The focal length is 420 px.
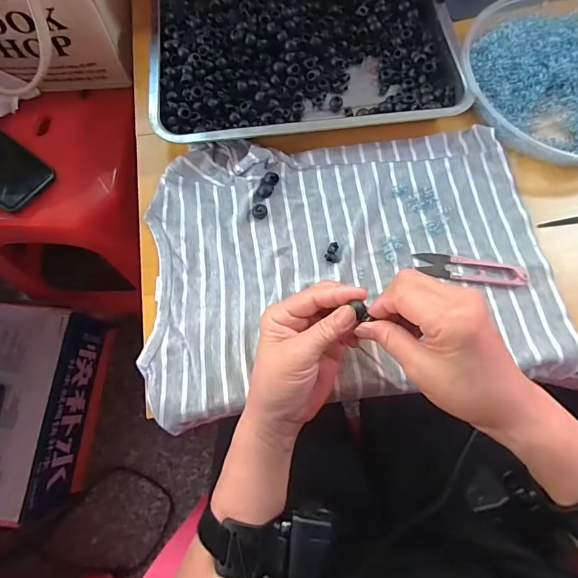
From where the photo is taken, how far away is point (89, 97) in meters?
0.57

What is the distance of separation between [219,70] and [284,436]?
377mm

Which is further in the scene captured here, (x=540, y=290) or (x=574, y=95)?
(x=574, y=95)

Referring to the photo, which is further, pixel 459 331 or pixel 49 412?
pixel 49 412

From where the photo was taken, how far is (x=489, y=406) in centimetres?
29.1

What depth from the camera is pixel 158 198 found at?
428 millimetres

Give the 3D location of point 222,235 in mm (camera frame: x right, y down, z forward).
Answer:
(-68, -57, 423)

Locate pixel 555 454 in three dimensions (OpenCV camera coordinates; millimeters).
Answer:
(166, 99, 297)

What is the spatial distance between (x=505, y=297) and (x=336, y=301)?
18.0cm

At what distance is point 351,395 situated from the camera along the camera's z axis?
1.318 ft

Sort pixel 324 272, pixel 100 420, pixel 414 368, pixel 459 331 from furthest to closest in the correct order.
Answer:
1. pixel 100 420
2. pixel 324 272
3. pixel 414 368
4. pixel 459 331

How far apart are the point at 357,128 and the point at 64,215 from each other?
0.39 metres

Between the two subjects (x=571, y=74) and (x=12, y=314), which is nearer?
(x=571, y=74)

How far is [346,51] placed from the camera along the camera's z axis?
468 mm

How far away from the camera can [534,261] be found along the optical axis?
424 millimetres

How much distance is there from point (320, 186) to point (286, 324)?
16.3cm

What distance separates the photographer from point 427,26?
47.1cm

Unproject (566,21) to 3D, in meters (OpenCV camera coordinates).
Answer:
(0.319, -0.309, 0.466)

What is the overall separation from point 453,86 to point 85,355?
754 mm

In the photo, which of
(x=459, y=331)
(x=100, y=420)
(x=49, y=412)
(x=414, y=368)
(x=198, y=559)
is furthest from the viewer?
(x=100, y=420)

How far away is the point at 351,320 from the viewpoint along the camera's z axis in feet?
1.12

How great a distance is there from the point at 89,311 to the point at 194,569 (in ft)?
1.77

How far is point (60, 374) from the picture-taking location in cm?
72.8
